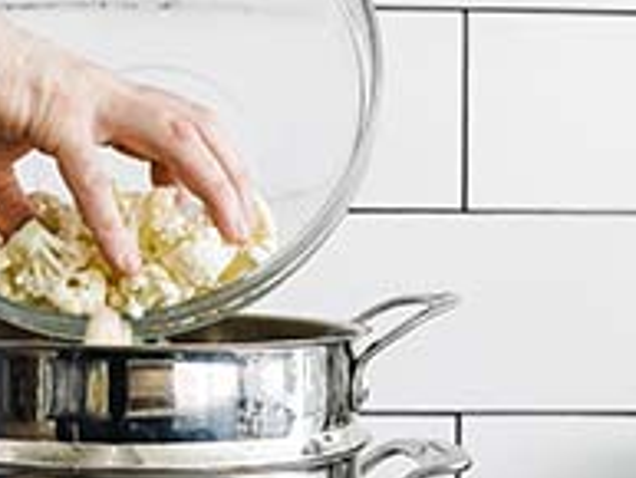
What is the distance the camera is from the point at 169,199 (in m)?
0.69

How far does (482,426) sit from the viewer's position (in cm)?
110

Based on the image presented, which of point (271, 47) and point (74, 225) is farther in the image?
point (271, 47)

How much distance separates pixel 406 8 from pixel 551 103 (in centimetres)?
11

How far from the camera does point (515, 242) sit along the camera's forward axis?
1103 mm

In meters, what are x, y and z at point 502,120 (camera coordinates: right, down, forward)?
(0.12, -0.08, 1.10)

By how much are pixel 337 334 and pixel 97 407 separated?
12cm

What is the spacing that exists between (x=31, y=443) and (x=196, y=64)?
0.30m

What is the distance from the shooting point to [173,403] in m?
0.64

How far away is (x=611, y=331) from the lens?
112 cm

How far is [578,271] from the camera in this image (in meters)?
1.11

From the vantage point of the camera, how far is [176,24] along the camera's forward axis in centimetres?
88

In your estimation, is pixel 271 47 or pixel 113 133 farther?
pixel 271 47

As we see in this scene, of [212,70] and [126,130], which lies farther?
[212,70]

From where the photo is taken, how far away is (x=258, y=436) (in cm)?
66

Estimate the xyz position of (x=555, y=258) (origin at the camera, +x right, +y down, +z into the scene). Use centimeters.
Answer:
(15, 1, 111)

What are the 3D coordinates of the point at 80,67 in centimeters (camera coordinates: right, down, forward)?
(-9, -7, 63)

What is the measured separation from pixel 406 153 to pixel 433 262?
72 millimetres

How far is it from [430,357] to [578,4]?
25 centimetres

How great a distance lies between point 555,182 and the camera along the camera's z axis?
1109 mm

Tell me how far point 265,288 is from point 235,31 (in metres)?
0.20
